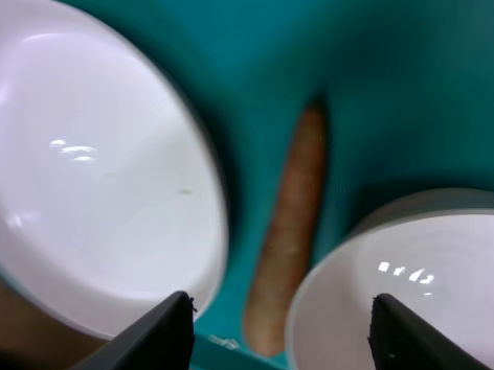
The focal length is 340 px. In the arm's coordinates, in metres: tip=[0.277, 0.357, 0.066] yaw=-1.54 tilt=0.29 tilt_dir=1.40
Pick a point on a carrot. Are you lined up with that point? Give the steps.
Carrot: pixel (287, 246)
Where the gripper would land: (316, 224)
Gap right in the image ≈ -0.011 m
Gap up in the image ≈ -0.009 m
Image right, in the arm's axes = (cos(yaw), sin(yaw)) = (cos(-1.54), sin(-1.54)) = (0.031, -1.000)
Image up, in the arm's axes = (-sin(yaw), cos(yaw)) = (1.000, 0.031)
Move = gap right × image right + gap up × image up = -0.011 × (0.031, -1.000) + (-0.009) × (1.000, 0.031) = (-0.009, 0.011) m
Goal = tip + move = (0.277, 0.357) + (-0.009, 0.011) = (0.268, 0.368) m
Distance to move = √((-0.009)² + 0.011²) = 0.014 m
Lined up (within 0.02 m)? 0.014 < 0.02, so yes
